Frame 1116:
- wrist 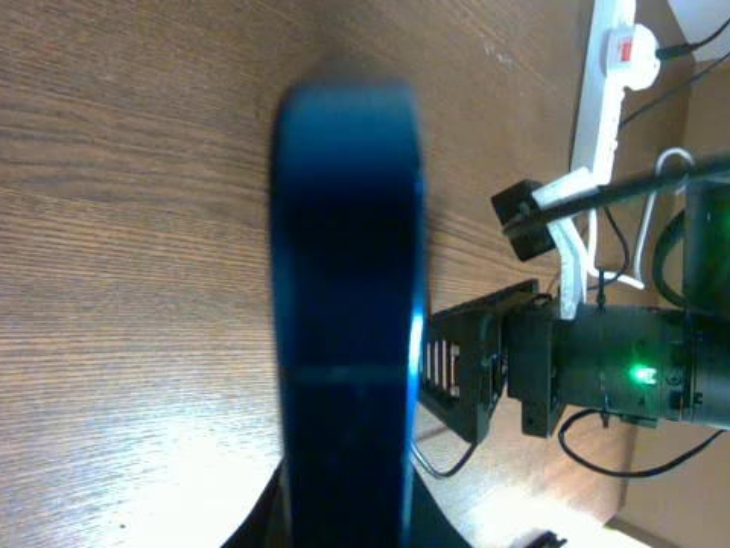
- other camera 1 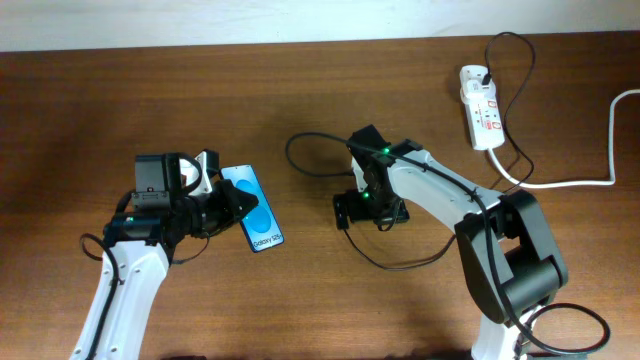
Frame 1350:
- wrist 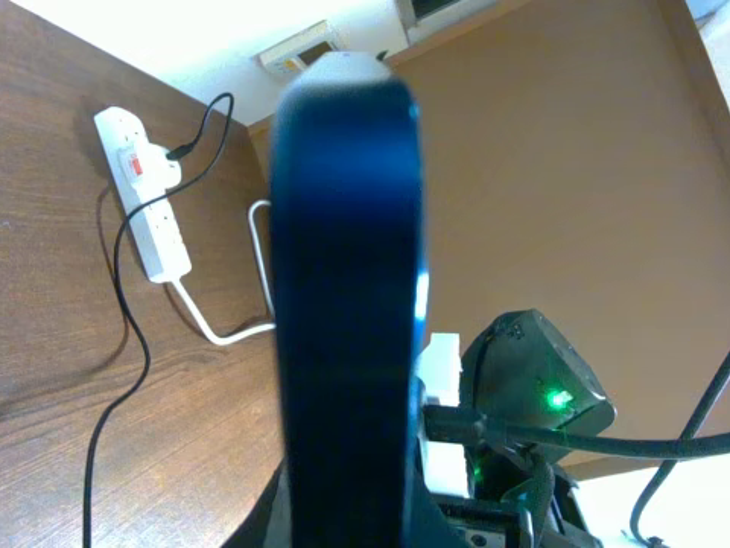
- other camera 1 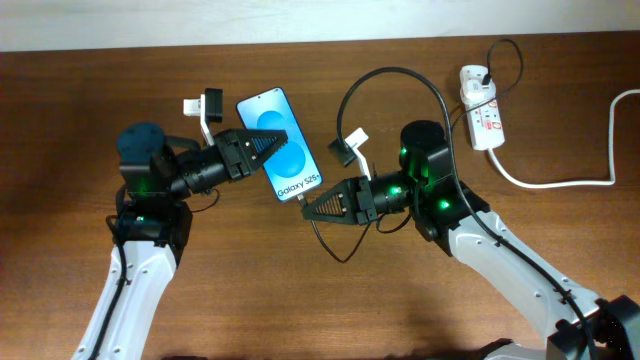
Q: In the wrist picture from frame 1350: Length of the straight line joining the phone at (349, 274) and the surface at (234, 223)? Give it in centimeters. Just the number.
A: 78.1
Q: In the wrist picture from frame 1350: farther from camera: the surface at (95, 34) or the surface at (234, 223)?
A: surface at (234, 223)
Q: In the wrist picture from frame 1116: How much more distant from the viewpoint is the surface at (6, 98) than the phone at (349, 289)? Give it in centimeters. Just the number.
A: 12.3
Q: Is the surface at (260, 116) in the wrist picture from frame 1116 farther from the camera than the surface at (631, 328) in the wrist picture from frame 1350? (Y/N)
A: N
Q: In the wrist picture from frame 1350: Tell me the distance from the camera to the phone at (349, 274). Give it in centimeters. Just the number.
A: 5.3
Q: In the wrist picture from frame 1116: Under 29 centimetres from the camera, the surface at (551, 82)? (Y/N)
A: N
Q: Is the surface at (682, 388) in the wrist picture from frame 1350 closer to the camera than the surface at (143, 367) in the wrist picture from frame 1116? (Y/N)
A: N
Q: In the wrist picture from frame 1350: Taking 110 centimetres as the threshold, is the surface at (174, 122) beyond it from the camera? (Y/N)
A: N
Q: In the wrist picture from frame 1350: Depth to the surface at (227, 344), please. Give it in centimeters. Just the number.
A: 65.5
